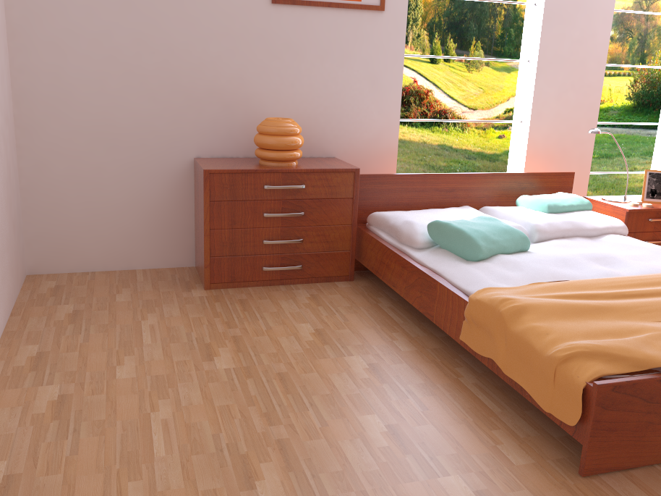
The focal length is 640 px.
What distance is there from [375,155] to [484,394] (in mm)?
1840

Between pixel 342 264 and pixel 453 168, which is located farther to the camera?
pixel 453 168

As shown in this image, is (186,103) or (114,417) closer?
(114,417)

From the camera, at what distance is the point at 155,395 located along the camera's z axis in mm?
2213

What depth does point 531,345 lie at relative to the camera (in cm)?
208

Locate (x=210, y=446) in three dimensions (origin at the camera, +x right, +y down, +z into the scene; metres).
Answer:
(-0.36, 0.60, 1.94)

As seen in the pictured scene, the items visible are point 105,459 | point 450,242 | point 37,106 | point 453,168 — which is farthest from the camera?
point 453,168

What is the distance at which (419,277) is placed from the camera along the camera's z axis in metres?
2.84

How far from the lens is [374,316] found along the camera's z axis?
3021 mm

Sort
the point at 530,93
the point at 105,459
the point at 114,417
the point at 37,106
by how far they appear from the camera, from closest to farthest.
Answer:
1. the point at 105,459
2. the point at 114,417
3. the point at 37,106
4. the point at 530,93

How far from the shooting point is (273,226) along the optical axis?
130 inches

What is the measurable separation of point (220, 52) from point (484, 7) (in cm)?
343

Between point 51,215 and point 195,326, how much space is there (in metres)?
1.14

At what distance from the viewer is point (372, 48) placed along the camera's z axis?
3.62 metres

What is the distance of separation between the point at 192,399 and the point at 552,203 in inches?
90.9

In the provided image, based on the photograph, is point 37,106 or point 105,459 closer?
point 105,459

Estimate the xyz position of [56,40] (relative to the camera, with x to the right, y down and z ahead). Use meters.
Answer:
(-1.35, -1.02, 3.12)

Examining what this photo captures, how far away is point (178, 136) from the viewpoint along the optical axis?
3.42 m

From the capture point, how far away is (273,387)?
231 centimetres

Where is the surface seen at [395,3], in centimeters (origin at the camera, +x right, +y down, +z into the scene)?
(37, -137, 359)

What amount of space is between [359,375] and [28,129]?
2.09 m

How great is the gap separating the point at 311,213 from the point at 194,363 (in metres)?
1.16

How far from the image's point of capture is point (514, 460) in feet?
6.38
